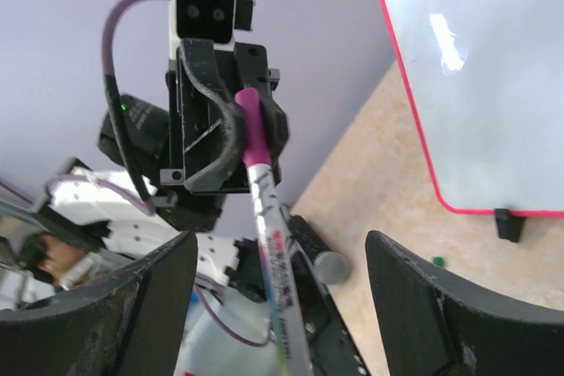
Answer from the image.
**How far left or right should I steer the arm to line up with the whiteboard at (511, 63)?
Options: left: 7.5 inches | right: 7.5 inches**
right: 7.5 inches

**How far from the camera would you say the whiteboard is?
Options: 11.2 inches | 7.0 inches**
11.2 inches

